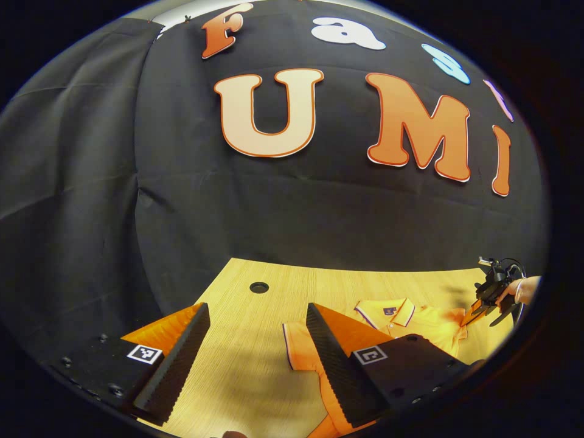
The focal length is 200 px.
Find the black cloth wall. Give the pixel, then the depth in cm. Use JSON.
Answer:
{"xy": [295, 213], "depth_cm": 58.3}

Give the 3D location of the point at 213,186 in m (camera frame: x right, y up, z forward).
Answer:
(-0.245, 0.119, 0.571)

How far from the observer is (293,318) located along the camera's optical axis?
16.69 inches

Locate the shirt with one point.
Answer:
[417, 322]

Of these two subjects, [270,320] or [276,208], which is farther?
[276,208]

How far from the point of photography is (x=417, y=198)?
1.662 feet

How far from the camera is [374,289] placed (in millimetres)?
540

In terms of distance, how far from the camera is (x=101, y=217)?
1.168 ft

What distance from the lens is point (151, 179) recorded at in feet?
1.575

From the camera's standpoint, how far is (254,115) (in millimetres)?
475

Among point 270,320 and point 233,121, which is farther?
point 233,121

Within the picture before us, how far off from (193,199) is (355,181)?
0.488m

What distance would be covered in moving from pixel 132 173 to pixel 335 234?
68.4 cm

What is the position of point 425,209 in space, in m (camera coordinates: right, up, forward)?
(0.432, 0.037, 0.517)

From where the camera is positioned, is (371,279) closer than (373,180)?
No

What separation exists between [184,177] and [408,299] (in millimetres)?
798

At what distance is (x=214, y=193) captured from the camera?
57.9 centimetres

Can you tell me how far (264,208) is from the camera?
59.0 cm

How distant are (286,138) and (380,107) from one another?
0.932ft
